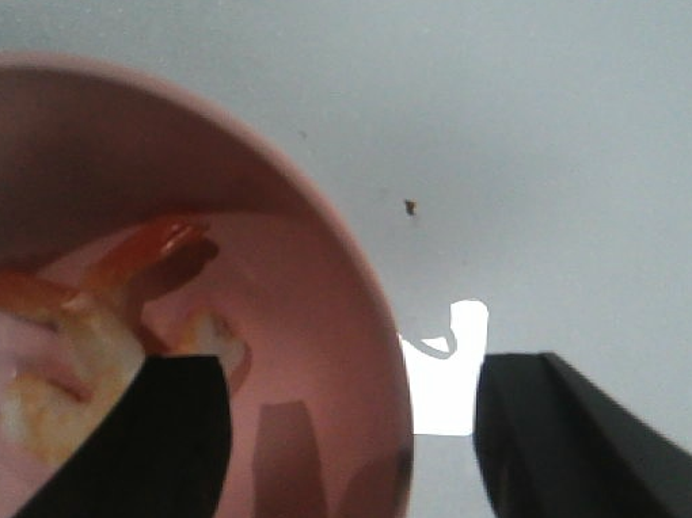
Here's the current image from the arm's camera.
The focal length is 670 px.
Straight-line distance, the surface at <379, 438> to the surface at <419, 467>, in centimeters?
about 6.0 cm
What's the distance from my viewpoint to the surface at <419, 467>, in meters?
about 0.192 m
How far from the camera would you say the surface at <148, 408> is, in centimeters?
about 9.7 cm
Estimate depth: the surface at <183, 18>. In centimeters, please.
about 16.9 cm
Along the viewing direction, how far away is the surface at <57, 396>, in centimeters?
about 16.6 cm
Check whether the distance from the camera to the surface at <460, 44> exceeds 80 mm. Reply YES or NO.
YES
